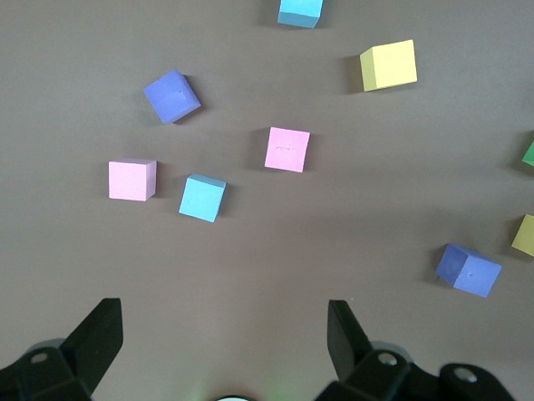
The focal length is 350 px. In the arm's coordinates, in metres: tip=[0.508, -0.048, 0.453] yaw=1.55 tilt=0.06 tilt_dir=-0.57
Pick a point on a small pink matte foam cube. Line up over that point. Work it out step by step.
Small pink matte foam cube: pixel (286, 144)
Going straight down, the gripper lands at: (248, 186)
Error right in the picture ≈ 0.062 m
Error up in the picture ≈ 0.074 m
Picture right, in the arm's axes = (cos(yaw), sin(yaw)) = (cos(1.55), sin(1.55)) = (0.021, 1.000)
Picture up, in the arm's axes = (-sin(yaw), cos(yaw)) = (-1.000, 0.021)
Move = error right × picture right + error up × picture up = 0.062 × (0.021, 1.000) + 0.074 × (-1.000, 0.021) = (-0.073, 0.064) m
Target = tip + move = (0.508, -0.048) + (-0.073, 0.064) = (0.435, 0.016) m
Length of the move = √((-0.073)² + 0.064²) = 0.097 m
Lined up already (within 0.02 m)? 0.097 ≥ 0.02, so no
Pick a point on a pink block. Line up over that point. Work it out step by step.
Pink block: pixel (131, 176)
Going straight down, the gripper lands at: (248, 186)
Error right in the picture ≈ -0.185 m
Error up in the picture ≈ 0.028 m
Picture right, in the arm's axes = (cos(yaw), sin(yaw)) = (cos(1.55), sin(1.55)) = (0.021, 1.000)
Picture up, in the arm's axes = (-sin(yaw), cos(yaw)) = (-1.000, 0.021)
Move = error right × picture right + error up × picture up = -0.185 × (0.021, 1.000) + 0.028 × (-1.000, 0.021) = (-0.032, -0.184) m
Target = tip + move = (0.508, -0.048) + (-0.032, -0.184) = (0.476, -0.232) m
Length of the move = √((-0.032)² + (-0.184)²) = 0.187 m
Lined up already (within 0.02 m)? 0.187 ≥ 0.02, so no
